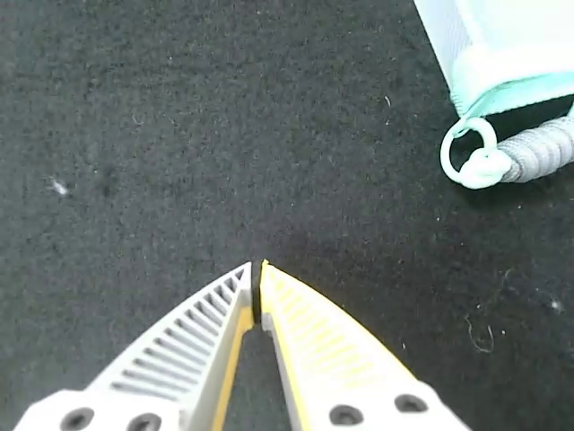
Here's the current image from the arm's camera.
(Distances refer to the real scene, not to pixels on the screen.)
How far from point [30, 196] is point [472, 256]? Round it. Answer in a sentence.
In the real scene, point [472, 256] and point [30, 196] are separated by 16cm, point to point.
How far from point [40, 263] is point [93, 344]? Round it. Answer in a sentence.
In the real scene, point [93, 344] and point [40, 263] are separated by 3cm, point to point.
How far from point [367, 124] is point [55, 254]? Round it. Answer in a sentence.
In the real scene, point [55, 254] and point [367, 124] are separated by 12cm, point to point.
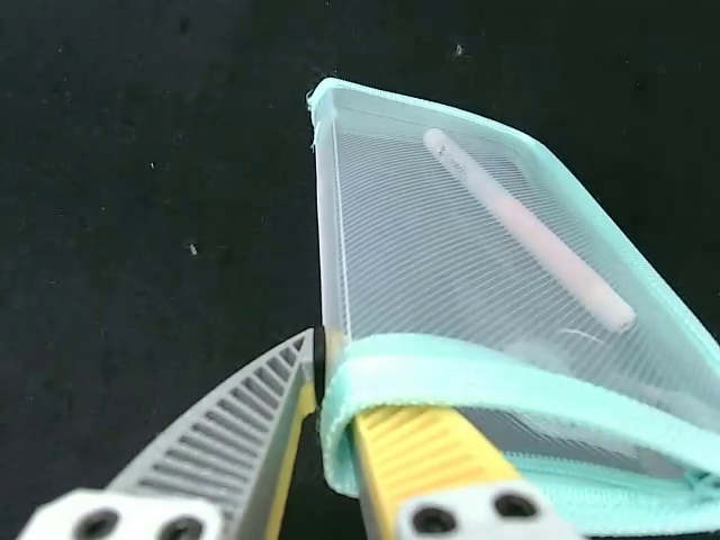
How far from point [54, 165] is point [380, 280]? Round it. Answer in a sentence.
In the real scene, point [380, 280] and point [54, 165] are separated by 18cm, point to point.
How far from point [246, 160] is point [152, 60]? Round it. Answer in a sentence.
In the real scene, point [152, 60] and point [246, 160] are separated by 7cm, point to point.
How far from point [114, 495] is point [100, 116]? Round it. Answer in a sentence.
In the real scene, point [100, 116] and point [114, 495] are separated by 23cm, point to point.
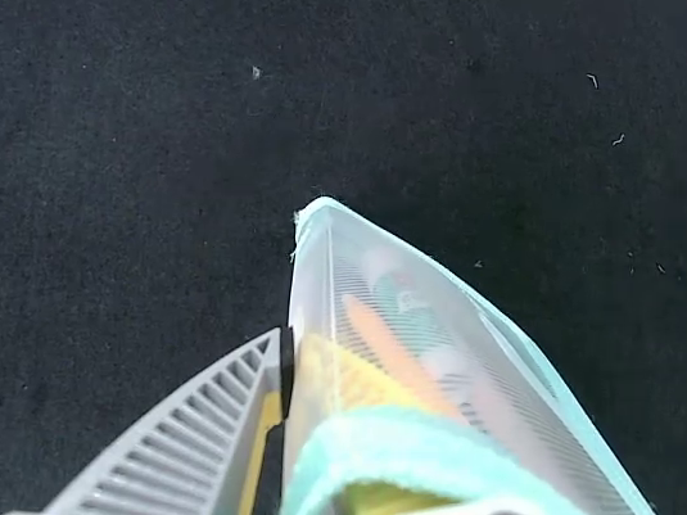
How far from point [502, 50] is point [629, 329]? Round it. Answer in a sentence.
In the real scene, point [629, 329] and point [502, 50] are separated by 11cm, point to point.
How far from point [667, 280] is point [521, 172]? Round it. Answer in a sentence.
In the real scene, point [521, 172] and point [667, 280] are separated by 7cm, point to point.
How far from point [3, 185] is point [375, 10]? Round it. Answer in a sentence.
In the real scene, point [375, 10] and point [3, 185] are separated by 14cm, point to point.
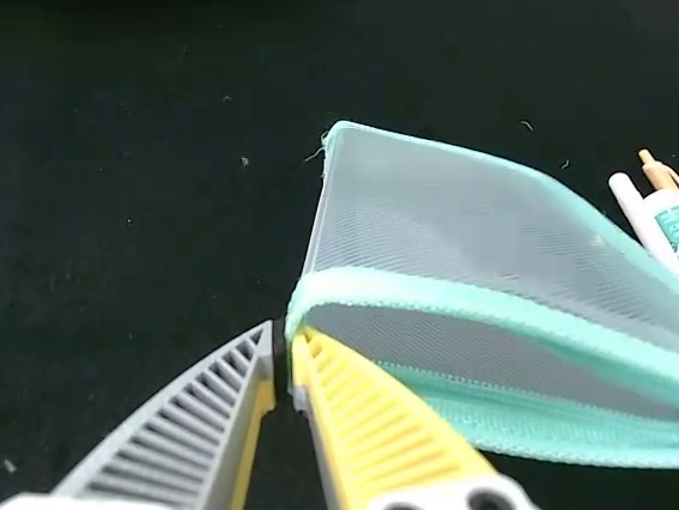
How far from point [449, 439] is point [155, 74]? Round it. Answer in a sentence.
In the real scene, point [155, 74] and point [449, 439] are separated by 29cm, point to point.
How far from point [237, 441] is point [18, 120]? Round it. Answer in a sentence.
In the real scene, point [18, 120] and point [237, 441] are separated by 26cm, point to point.
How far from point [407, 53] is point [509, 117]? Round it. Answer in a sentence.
In the real scene, point [509, 117] and point [407, 53] are separated by 8cm, point to point.
